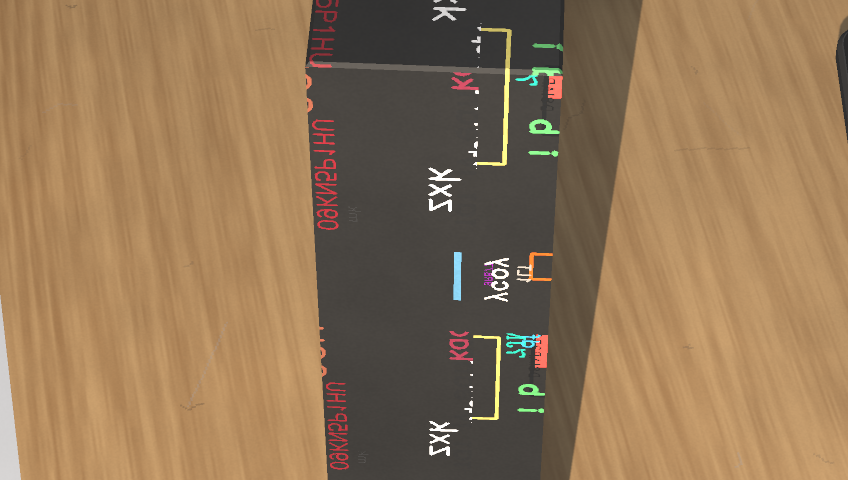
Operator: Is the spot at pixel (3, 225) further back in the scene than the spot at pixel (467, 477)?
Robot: Yes
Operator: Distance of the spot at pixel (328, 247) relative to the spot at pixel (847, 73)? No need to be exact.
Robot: Roughly 38 cm
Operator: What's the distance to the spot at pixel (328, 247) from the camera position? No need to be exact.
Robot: Roughly 57 cm
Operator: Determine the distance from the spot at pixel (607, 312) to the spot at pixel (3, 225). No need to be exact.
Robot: Roughly 20 cm
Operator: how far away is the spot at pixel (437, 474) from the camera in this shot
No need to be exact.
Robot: Roughly 63 cm
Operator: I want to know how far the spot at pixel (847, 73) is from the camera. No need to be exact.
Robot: Roughly 91 cm
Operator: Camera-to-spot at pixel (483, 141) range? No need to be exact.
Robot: Roughly 54 cm
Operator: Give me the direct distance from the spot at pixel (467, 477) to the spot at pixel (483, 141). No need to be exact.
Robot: Roughly 12 cm
